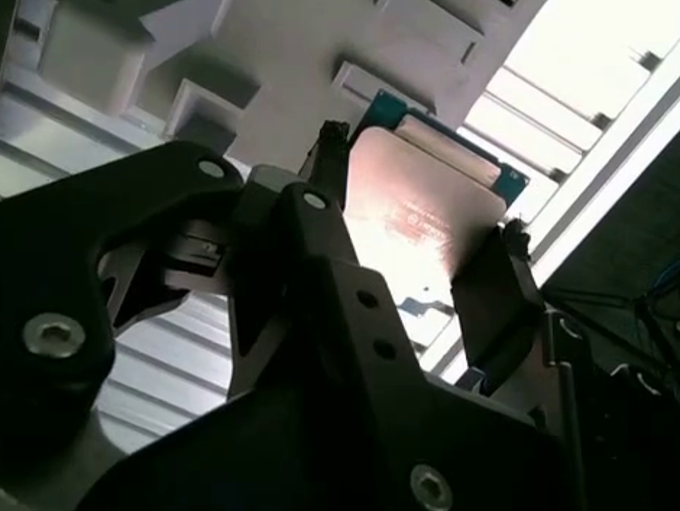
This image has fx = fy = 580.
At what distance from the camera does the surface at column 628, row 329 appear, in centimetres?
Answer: roughly 132.3 centimetres
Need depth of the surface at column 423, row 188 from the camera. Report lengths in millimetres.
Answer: roughly 142 millimetres
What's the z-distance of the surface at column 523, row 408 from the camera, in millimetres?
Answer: roughly 102 millimetres
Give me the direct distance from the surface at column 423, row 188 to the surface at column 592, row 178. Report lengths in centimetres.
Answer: roughly 24.1 centimetres
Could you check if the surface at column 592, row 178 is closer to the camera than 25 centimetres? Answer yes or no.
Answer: no
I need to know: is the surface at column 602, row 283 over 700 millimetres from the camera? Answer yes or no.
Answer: yes
